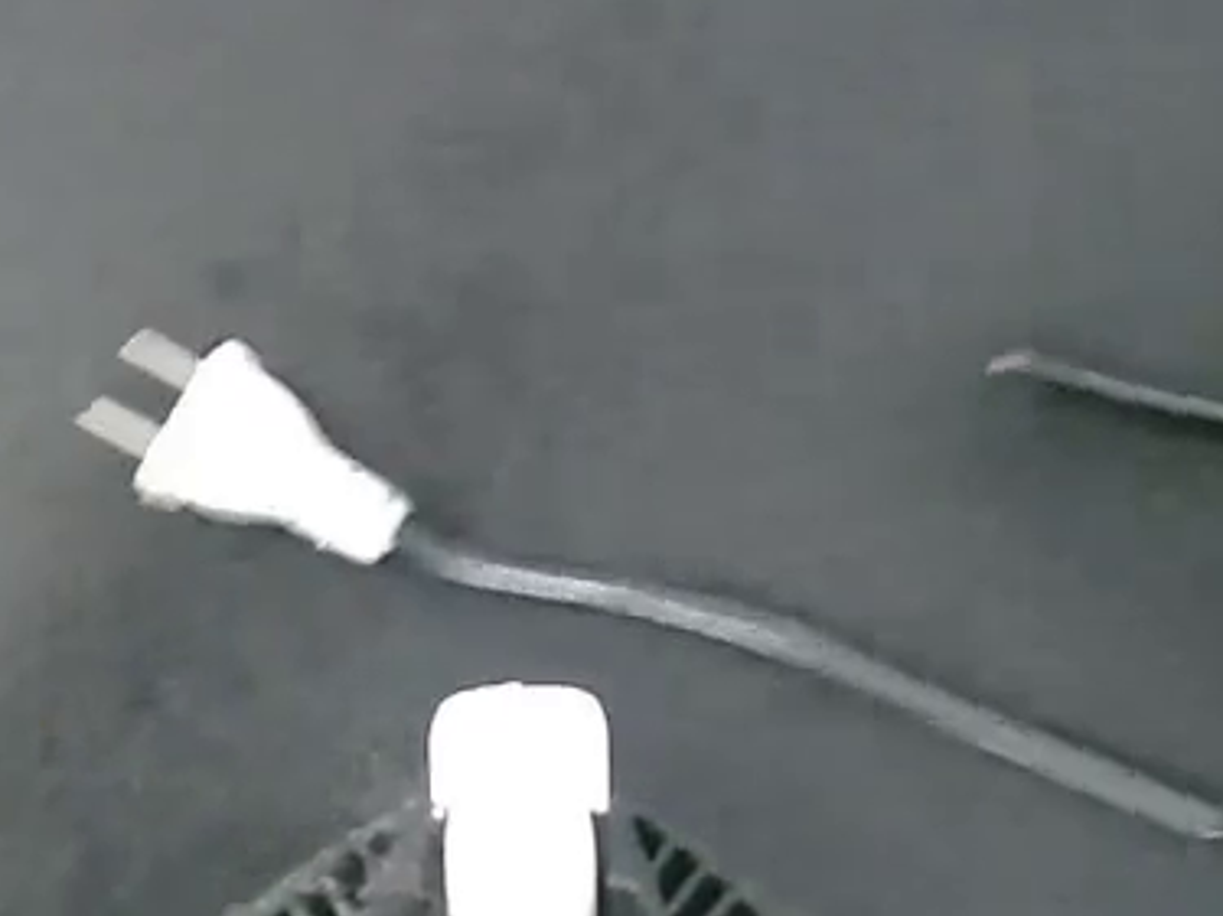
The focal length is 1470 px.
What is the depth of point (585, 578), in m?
0.22
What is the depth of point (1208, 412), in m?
0.21
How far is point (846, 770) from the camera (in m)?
0.21
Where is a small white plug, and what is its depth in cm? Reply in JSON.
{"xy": [523, 751], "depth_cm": 12.9}
